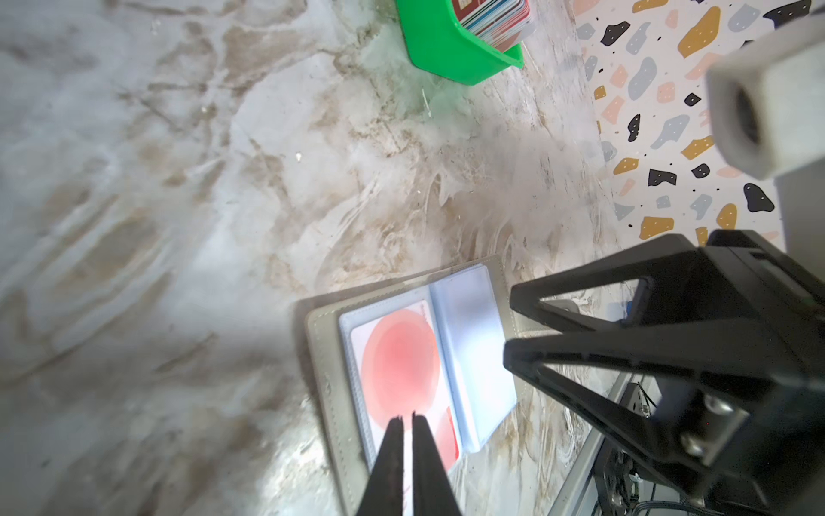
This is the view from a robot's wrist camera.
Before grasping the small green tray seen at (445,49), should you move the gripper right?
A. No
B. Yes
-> B
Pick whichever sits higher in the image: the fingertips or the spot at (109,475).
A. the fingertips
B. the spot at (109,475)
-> A
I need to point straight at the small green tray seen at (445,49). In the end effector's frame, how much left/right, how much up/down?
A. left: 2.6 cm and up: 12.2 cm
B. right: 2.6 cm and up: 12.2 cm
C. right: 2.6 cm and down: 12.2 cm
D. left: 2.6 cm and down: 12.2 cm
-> B
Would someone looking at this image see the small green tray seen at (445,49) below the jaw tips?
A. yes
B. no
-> B
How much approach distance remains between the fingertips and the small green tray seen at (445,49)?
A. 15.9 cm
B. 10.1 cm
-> A
